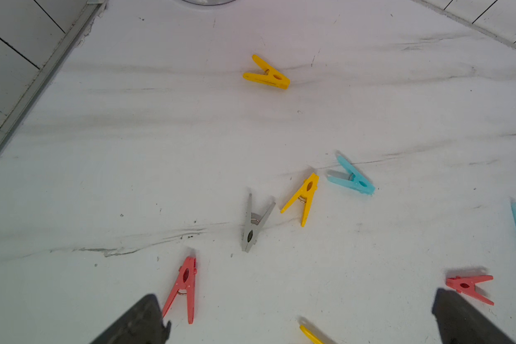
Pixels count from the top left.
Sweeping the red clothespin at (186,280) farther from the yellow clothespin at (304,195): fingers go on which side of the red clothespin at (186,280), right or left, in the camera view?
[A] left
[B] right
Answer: B
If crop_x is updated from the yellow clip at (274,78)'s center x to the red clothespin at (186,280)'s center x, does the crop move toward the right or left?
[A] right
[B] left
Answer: B
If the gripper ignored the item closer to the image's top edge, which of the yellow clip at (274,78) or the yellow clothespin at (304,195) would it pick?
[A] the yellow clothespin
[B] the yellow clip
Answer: A
